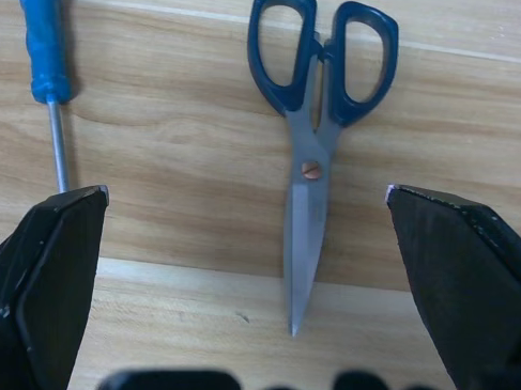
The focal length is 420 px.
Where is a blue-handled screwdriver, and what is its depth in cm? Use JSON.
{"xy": [43, 34], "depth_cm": 19.9}
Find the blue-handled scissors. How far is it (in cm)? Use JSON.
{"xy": [309, 193], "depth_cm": 19.1}
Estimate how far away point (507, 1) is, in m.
0.247
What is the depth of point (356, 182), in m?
0.199
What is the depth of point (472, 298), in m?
0.072
